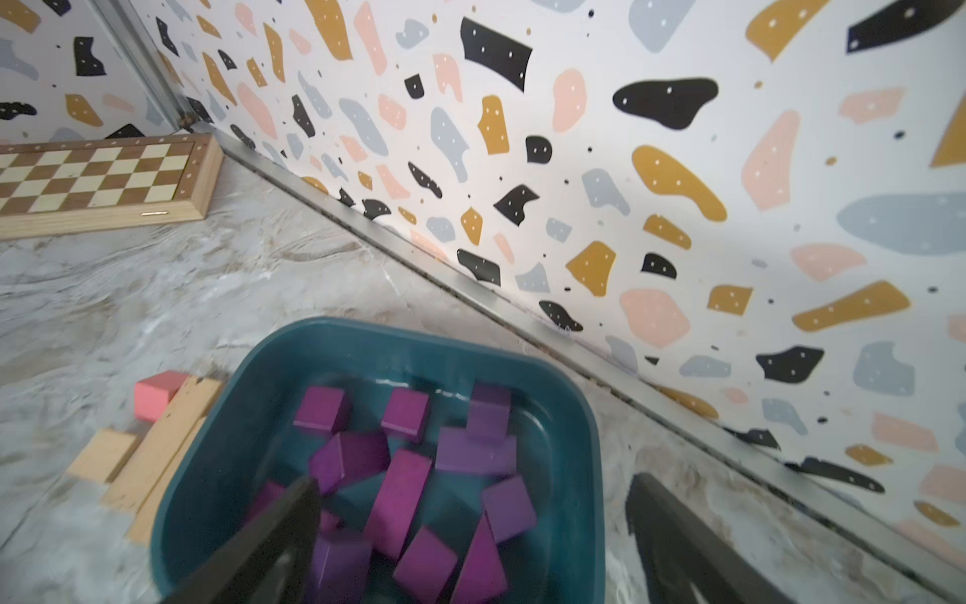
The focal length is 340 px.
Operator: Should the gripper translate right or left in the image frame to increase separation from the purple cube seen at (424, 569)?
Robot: right
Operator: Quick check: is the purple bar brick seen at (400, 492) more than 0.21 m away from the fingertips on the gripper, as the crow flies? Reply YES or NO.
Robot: NO
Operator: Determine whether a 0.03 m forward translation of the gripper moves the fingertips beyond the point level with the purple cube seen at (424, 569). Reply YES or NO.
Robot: NO
